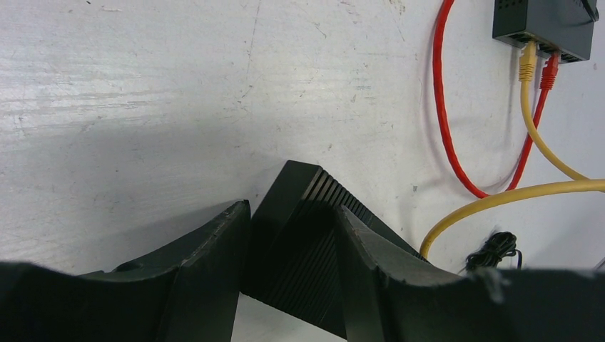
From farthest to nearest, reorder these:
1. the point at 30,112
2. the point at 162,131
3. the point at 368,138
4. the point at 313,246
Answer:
the point at 368,138 > the point at 313,246 > the point at 162,131 > the point at 30,112

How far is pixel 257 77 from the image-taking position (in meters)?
0.15

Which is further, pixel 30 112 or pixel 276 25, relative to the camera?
pixel 276 25

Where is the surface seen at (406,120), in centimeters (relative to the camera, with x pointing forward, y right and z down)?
(21.4, 7.3, -3.8)

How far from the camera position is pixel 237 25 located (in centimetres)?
14.3

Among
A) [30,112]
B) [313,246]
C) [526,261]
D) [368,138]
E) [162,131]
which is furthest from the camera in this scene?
[526,261]

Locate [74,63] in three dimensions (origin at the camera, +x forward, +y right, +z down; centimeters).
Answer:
(11.1, -8.3, -4.1)

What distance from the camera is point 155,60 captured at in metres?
0.13

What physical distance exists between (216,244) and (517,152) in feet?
1.09

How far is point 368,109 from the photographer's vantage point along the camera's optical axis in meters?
0.19

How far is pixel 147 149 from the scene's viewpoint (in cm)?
12.7

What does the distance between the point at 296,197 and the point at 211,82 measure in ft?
0.21

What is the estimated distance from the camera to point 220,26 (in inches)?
5.46

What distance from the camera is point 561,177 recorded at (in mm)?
388

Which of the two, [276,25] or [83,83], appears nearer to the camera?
[83,83]

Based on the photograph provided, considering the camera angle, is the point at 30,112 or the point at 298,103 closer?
the point at 30,112

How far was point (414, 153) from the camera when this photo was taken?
22.2 centimetres

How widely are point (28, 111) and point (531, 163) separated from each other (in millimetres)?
417

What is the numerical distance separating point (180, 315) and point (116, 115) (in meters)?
0.09

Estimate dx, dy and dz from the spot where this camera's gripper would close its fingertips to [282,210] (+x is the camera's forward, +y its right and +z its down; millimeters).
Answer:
(-3, -4, 0)

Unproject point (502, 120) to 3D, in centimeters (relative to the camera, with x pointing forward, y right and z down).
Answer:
(29.0, 19.1, -5.2)

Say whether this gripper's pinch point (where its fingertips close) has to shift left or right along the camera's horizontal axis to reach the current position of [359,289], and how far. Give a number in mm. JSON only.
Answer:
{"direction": "right", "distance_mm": 20}

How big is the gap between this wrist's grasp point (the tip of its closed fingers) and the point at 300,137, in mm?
42

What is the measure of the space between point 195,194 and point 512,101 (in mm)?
310

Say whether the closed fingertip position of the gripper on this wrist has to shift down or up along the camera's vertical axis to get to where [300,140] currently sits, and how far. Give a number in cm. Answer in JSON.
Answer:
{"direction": "up", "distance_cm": 3.6}

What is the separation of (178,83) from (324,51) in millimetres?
82

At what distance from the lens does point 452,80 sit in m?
0.24
